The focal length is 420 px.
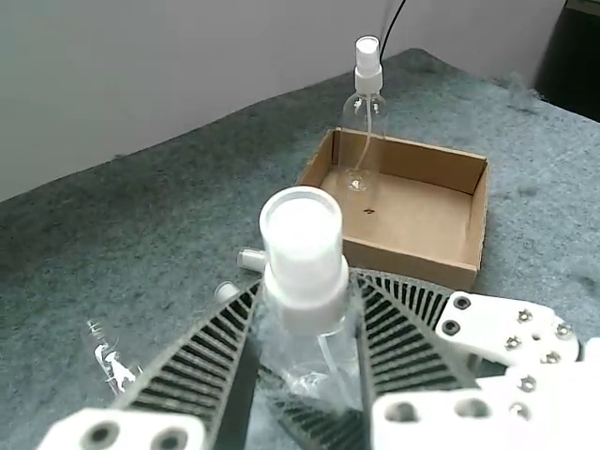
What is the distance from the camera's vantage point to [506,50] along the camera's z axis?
0.840 meters

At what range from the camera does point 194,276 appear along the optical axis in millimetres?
347

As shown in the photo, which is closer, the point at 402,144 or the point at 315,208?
the point at 315,208

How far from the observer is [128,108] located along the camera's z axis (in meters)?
0.443

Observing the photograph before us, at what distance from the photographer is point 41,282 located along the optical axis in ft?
1.116

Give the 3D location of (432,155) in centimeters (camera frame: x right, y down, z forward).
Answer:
(13.0, -6.7, 41.3)

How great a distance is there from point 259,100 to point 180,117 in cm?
11.1

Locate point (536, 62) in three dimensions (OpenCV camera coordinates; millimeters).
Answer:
(528, -360, 944)

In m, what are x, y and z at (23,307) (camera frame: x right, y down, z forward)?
(-0.210, 0.063, 0.323)

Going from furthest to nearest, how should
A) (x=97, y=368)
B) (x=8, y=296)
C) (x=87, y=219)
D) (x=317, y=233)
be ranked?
(x=87, y=219) > (x=8, y=296) > (x=97, y=368) > (x=317, y=233)

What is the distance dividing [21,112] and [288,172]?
0.830 feet

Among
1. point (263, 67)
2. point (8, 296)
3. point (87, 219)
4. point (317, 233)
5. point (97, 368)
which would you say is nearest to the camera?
point (317, 233)

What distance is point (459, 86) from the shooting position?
60.3cm

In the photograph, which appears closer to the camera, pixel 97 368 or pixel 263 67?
pixel 97 368

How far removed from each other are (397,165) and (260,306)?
1.144ft

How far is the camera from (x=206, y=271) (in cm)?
35.0

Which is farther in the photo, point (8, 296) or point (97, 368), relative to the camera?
point (8, 296)

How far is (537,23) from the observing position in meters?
0.857

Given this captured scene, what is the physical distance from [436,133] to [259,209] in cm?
24.9

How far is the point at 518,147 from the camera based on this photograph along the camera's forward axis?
19.31 inches

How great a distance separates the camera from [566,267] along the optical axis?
35.6 cm

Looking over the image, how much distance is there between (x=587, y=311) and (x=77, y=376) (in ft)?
1.219

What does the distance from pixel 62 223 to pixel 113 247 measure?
6.3 centimetres
